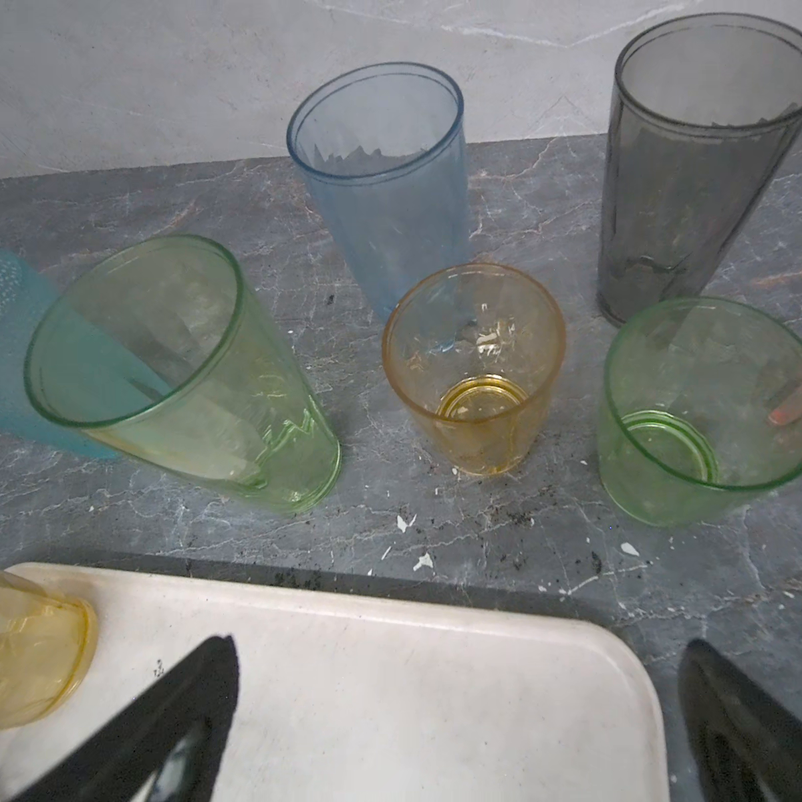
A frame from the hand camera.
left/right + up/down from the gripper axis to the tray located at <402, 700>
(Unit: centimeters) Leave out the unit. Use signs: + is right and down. -3.0, 13.1
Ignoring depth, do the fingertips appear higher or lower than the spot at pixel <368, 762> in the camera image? higher
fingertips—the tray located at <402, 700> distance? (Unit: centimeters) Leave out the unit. 15.2
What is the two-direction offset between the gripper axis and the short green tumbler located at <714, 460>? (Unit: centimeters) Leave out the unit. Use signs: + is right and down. 14.0, 5.2
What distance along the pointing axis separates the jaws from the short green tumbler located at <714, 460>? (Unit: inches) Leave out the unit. 5.9
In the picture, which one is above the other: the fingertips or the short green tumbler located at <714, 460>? the short green tumbler located at <714, 460>
